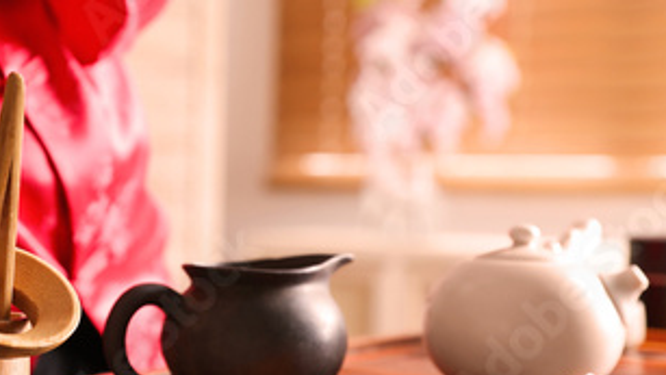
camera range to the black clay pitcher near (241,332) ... 92 cm
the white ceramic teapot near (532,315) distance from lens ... 99 cm
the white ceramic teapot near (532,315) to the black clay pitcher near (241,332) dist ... 18 cm
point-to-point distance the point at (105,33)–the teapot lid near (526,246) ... 29 cm
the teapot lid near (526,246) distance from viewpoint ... 103 cm
